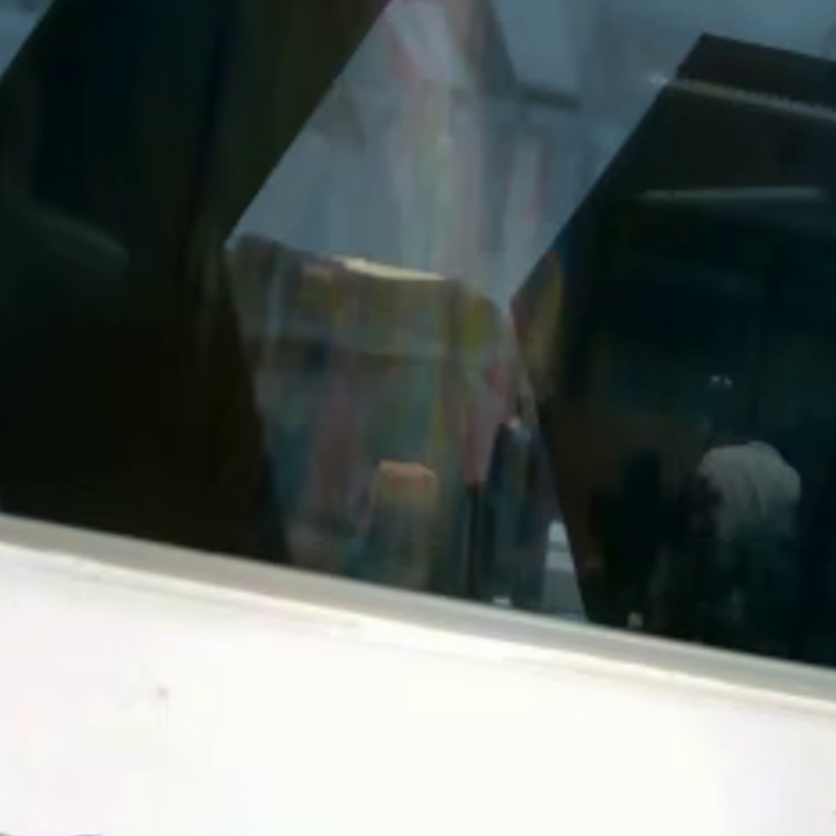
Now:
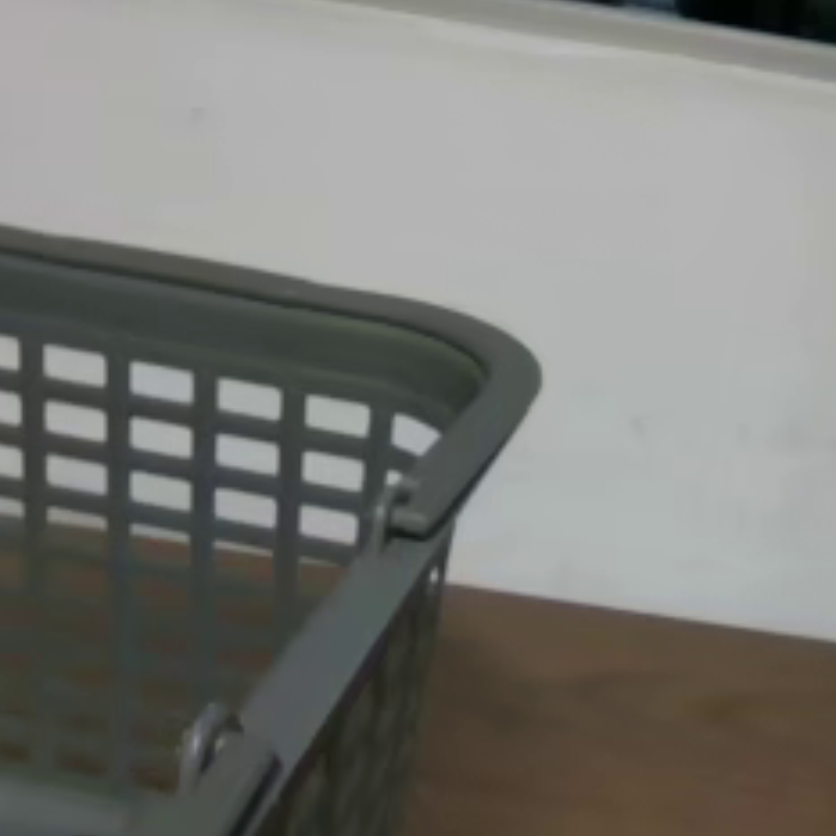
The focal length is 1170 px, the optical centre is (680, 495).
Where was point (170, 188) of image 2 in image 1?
[126, 755]
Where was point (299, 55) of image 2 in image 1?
[261, 648]
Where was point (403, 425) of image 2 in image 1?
out of view
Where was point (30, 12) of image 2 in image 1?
[32, 605]
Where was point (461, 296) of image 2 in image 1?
out of view
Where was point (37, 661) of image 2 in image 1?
out of view
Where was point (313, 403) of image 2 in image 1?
out of view
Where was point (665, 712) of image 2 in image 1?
out of view
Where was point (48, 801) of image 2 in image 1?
out of view
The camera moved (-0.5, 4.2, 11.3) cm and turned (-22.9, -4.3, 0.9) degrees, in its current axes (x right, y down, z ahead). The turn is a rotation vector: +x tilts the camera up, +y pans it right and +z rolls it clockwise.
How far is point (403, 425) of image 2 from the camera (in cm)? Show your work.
Same point in image 1: out of view, so can't triangulate
Estimated depth ≈ 43.1 cm
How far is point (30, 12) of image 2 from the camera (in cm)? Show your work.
Same point in image 1: (32, 605)
Lens distortion: too large to triangulate
Estimated depth ≈ 65.5 cm
